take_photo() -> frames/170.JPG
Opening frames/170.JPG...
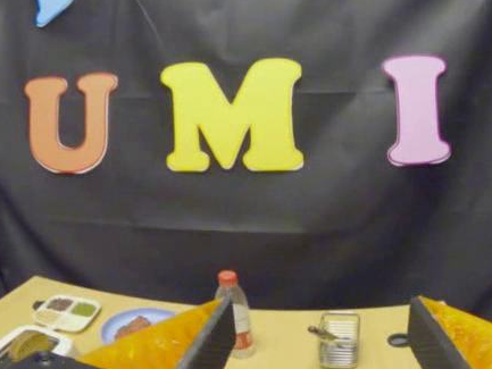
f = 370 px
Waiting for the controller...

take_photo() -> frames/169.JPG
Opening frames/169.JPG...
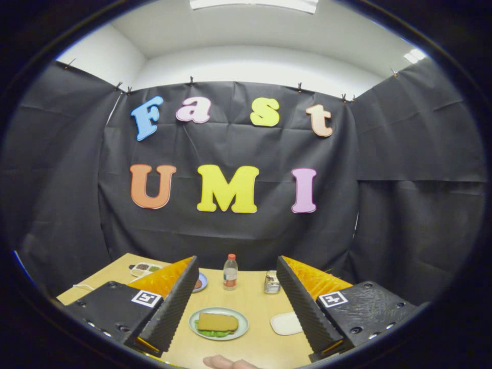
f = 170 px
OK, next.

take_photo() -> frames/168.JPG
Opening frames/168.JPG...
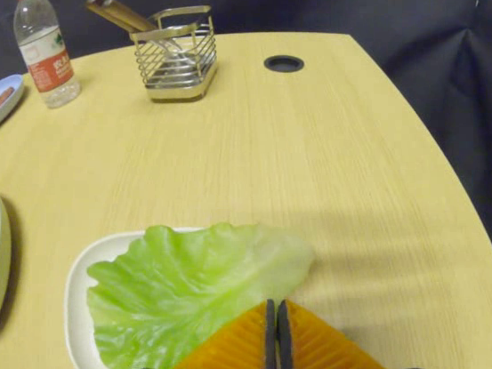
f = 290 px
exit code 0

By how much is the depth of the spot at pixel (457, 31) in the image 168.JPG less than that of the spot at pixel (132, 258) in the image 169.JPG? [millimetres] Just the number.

269

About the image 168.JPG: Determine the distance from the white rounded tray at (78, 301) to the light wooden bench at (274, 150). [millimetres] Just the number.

215

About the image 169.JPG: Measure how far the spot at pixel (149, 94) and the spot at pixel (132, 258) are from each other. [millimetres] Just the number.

1319

